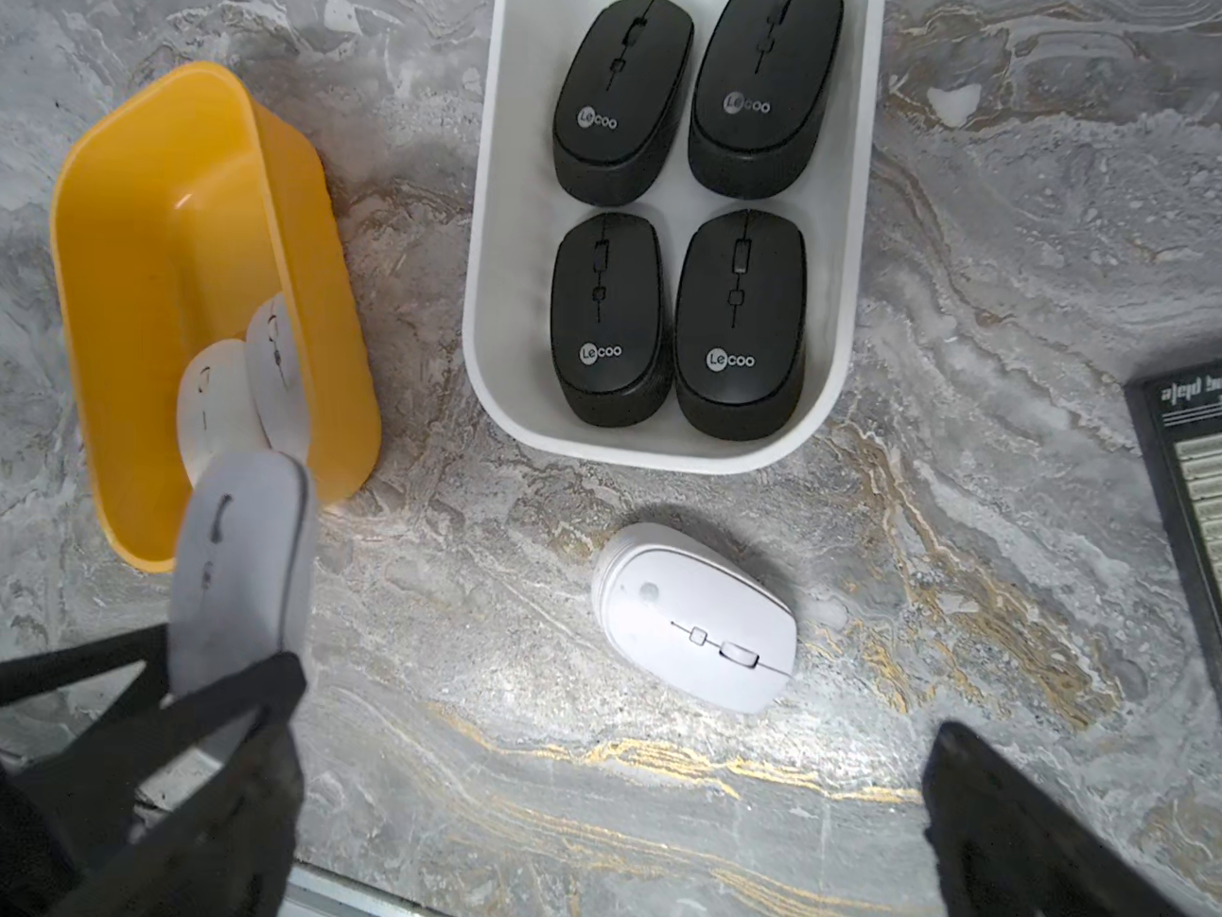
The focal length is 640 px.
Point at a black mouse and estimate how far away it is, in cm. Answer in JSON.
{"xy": [620, 92], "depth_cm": 29.9}
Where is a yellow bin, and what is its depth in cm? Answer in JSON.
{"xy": [191, 214], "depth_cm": 42.5}
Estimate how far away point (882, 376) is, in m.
0.290
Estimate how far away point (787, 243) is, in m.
0.282
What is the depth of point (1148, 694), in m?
0.253
